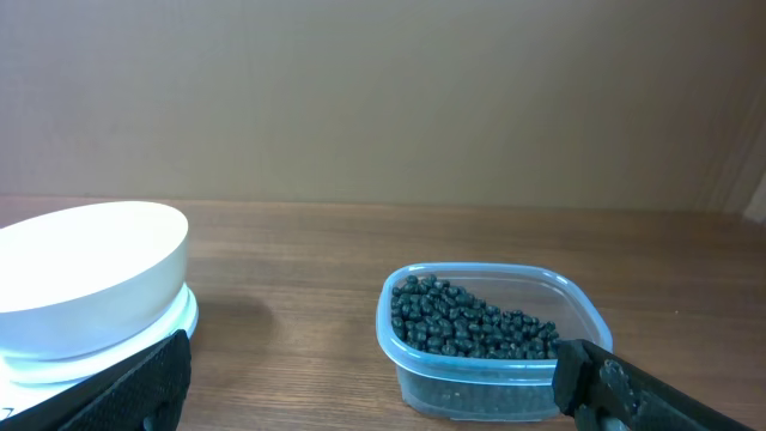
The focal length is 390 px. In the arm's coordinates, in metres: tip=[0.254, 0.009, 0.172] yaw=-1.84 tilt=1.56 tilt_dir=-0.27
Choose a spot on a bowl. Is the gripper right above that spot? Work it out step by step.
Bowl: pixel (93, 256)
Going straight down, the gripper lands: below the picture
Offset right in the picture ≈ -0.278 m
Offset up in the picture ≈ 0.249 m
Picture right, in the arm's axes = (cos(yaw), sin(yaw)) = (cos(-1.84), sin(-1.84)) = (-0.266, -0.964)
Picture up, in the arm's axes = (-sin(yaw), cos(yaw)) = (0.964, -0.266)
Move = offset right * picture right + offset up * picture up = -0.278 * (-0.266, -0.964) + 0.249 * (0.964, -0.266) = (0.314, 0.202) m
New position = tip + move = (0.254, 0.009) + (0.314, 0.202) = (0.568, 0.211) m
Distance to move = sqrt(0.314^2 + 0.202^2) = 0.373 m
Lined up (within 0.02 m)? 0.373 >= 0.02, so no
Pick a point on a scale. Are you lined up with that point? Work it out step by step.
Scale: pixel (32, 378)
Going straight down, the gripper lands: below the picture
Offset right in the picture ≈ -0.248 m
Offset up in the picture ≈ 0.127 m
Picture right, in the arm's axes = (cos(yaw), sin(yaw)) = (cos(-1.84), sin(-1.84)) = (-0.266, -0.964)
Picture up, in the arm's axes = (-sin(yaw), cos(yaw)) = (0.964, -0.266)
Move = offset right * picture right + offset up * picture up = -0.248 * (-0.266, -0.964) + 0.127 * (0.964, -0.266) = (0.188, 0.205) m
New position = tip + move = (0.254, 0.009) + (0.188, 0.205) = (0.442, 0.214) m
Distance to move = sqrt(0.188^2 + 0.205^2) = 0.278 m
Lined up (within 0.02 m)? 0.278 >= 0.02, so no
